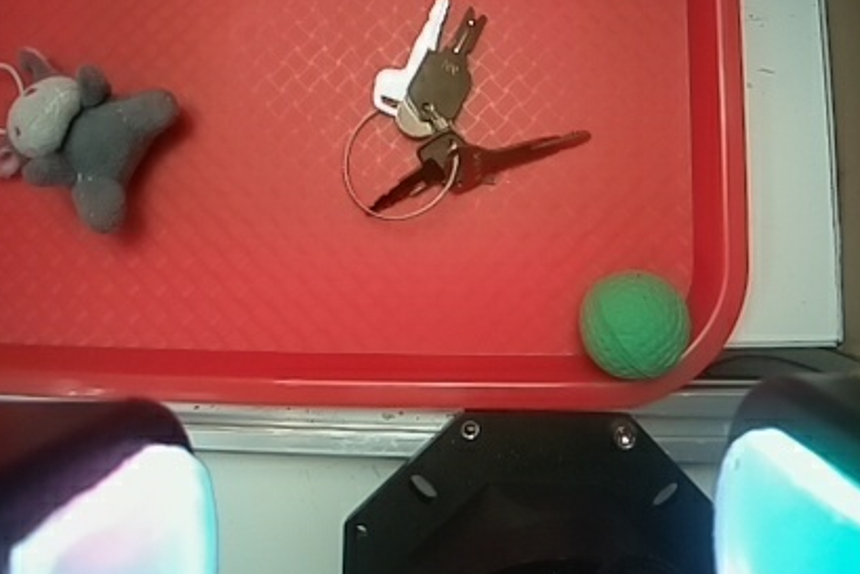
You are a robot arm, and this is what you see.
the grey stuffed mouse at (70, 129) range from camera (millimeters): 281
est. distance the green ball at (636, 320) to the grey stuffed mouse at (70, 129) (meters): 0.239
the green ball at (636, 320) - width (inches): 1.6
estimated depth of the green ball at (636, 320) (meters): 0.262
